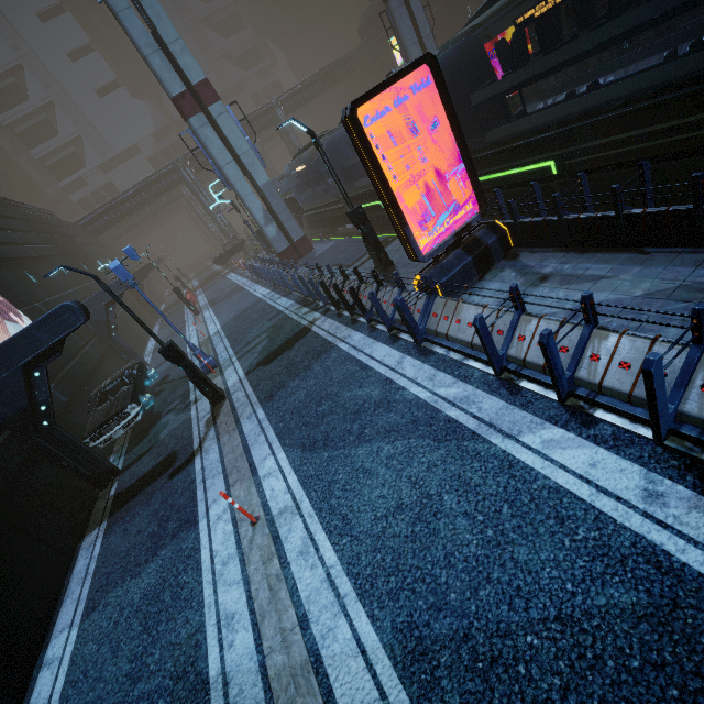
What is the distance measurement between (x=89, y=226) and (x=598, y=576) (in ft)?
162

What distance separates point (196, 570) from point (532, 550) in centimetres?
571

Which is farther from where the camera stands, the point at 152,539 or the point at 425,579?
the point at 152,539

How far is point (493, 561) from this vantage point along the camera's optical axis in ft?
13.3

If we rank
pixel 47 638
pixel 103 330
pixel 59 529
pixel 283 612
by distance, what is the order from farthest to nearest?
pixel 103 330 → pixel 59 529 → pixel 47 638 → pixel 283 612

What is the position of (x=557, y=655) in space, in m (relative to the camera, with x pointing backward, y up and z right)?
(-3.22, -2.77, 1.88)

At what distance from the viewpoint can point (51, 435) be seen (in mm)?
10406

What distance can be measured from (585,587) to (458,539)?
137 cm

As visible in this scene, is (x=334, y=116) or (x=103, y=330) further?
(x=334, y=116)

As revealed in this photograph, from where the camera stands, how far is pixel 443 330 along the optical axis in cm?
753

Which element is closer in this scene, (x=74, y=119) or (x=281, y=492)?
(x=281, y=492)

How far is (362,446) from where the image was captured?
21.8ft

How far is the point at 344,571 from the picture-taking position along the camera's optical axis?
491 cm

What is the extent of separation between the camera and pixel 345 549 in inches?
203

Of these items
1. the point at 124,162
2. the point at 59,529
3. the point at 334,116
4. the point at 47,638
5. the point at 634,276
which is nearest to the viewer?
the point at 634,276

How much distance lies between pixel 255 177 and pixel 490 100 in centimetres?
1441

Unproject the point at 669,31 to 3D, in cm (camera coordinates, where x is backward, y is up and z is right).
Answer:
(-1577, 1437, 1422)

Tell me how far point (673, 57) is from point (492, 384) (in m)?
7.78

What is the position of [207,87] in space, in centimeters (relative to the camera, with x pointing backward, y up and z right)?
(-1811, 1361, -744)

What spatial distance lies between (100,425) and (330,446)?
8.86 meters

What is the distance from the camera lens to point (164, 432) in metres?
12.2

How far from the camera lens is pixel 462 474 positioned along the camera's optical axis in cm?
511

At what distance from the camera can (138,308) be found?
35125mm
